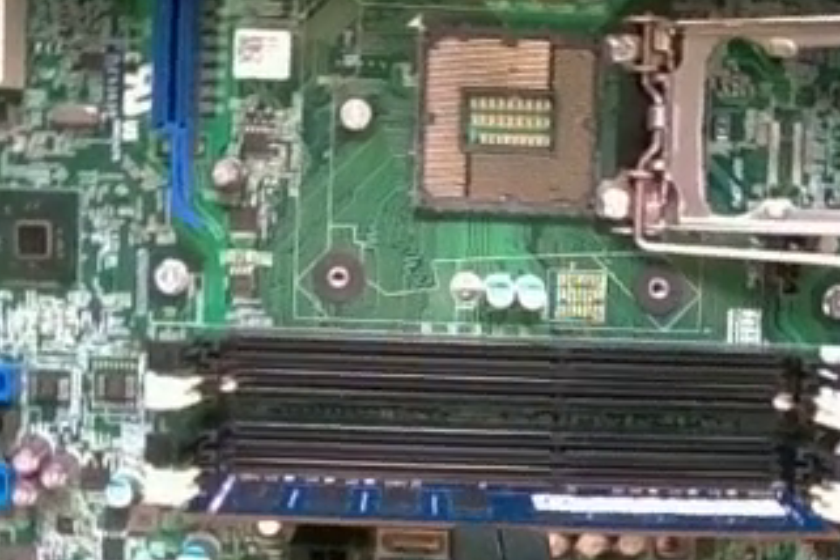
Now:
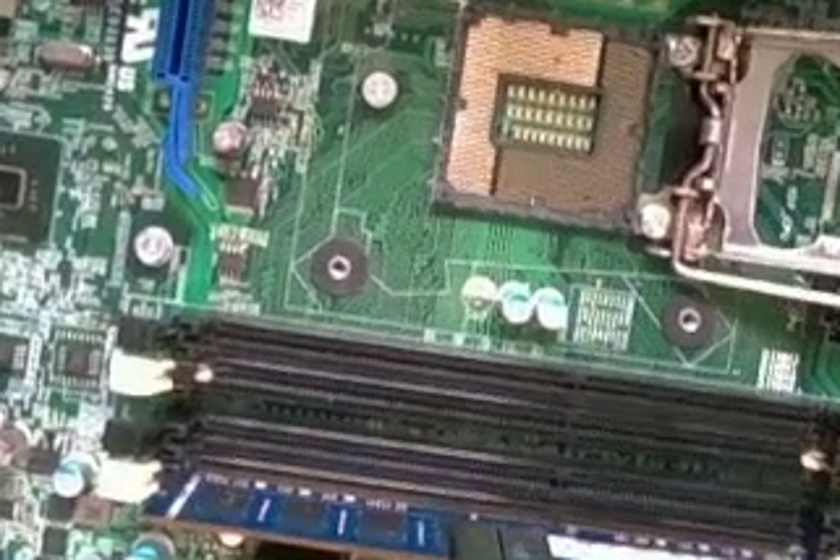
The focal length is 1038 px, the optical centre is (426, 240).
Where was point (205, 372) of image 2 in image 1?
[229, 384]
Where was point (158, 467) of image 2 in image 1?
[196, 472]
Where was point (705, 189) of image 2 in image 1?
[657, 169]
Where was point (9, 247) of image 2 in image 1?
[43, 292]
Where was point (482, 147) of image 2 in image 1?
[453, 155]
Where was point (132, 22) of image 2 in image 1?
[129, 79]
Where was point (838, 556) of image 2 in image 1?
[814, 485]
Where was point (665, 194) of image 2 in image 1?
[623, 178]
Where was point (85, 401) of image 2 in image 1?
[125, 422]
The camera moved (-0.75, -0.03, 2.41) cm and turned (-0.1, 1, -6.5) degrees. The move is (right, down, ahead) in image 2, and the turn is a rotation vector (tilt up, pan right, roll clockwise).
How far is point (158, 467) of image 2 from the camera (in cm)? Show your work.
Same point in image 1: (196, 472)
Lens distortion: small
With the camera's turn undone = (196, 472) rotated by (0.1, -1, 6.5) degrees = (152, 442)
Parallax in y = 442 - 467 = -25 px
Pixels from centre = 442 - 240 = 202 px
Depth = (focal length * move down - pixels from centre * move ahead) / parallax = (1038 * (-0.03) - 202 * 2.41) / (-25) = (-31.14 - 486.82) / (-25) = -517.96 / (-25) = 20.7 cm
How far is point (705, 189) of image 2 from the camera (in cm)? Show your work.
Same point in image 1: (657, 169)
Lens distortion: small
With the camera's turn undone = (657, 169) rotated by (0.1, -1, 6.5) degrees = (645, 193)
Parallax in x = 645 - 705 = -60 px
Pixels from centre = 645 - 426 = 219 px
Depth = (focal length * move right - pixels from centre * move ahead) / parallax = (1038 * (-0.75) - 219 * 2.41) / (-60) = (-778.5 - 527.79) / (-60) = -1306.29 / (-60) = 21.8 cm
